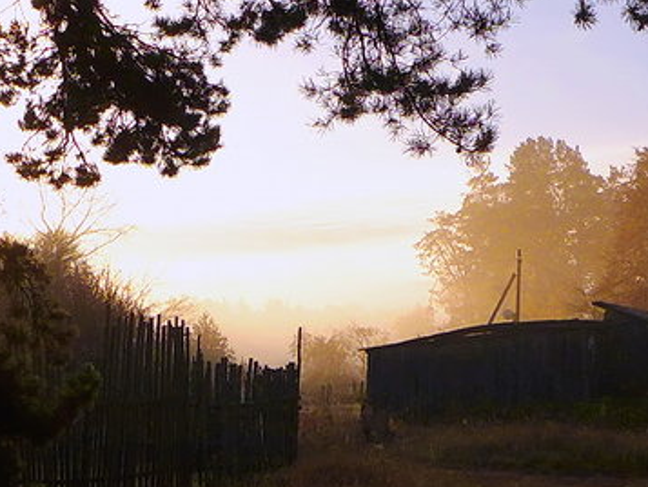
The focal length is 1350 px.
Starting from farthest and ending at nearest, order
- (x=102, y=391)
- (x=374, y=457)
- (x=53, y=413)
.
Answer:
(x=374, y=457)
(x=102, y=391)
(x=53, y=413)

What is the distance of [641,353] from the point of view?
3729 centimetres

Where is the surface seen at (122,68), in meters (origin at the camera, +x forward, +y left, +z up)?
(8.66, 1.30, 1.13)

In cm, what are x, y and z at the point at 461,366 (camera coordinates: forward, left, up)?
(3862, -386, -344)

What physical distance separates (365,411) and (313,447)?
14467 millimetres

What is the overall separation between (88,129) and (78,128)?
6cm

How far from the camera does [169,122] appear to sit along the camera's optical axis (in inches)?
346

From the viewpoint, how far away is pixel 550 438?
85.1 feet

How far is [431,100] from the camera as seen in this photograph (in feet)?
27.7

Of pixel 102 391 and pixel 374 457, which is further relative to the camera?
pixel 374 457

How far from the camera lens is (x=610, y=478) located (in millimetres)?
19878

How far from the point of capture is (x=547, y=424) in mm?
30518

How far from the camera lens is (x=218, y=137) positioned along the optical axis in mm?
9034

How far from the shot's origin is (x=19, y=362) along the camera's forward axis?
7.86m

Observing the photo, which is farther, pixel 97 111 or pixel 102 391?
pixel 102 391

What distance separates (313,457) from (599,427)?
40.5 ft

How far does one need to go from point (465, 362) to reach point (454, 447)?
1408cm

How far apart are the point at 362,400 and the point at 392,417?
713 cm

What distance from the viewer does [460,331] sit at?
38767 millimetres

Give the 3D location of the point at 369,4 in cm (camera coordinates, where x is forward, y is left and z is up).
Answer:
(828, -27, 147)

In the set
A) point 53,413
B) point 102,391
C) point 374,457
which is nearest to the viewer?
point 53,413

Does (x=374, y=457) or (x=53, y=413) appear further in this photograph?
(x=374, y=457)

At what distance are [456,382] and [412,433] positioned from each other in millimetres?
8796
